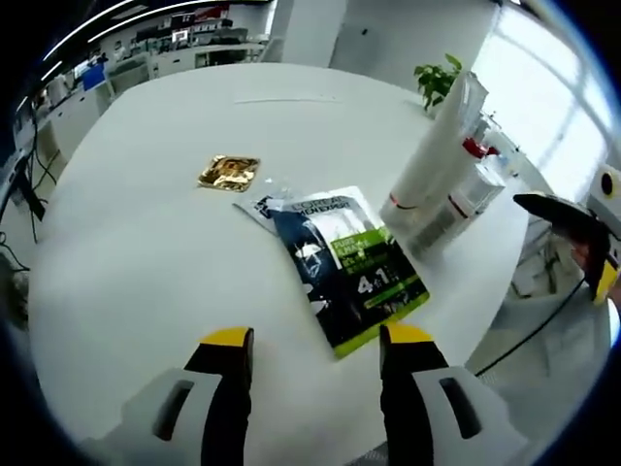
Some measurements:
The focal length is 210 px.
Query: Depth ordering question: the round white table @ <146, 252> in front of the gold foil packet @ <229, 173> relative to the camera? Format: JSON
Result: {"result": true}
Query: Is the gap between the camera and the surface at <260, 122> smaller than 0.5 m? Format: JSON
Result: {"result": true}
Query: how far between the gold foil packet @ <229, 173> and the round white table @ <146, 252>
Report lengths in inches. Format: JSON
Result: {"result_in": 5.3}
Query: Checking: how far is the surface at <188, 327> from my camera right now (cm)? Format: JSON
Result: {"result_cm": 12.6}
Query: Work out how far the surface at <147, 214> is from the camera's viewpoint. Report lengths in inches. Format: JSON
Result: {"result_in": 6.7}
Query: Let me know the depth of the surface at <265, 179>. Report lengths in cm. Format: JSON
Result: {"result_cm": 23.5}
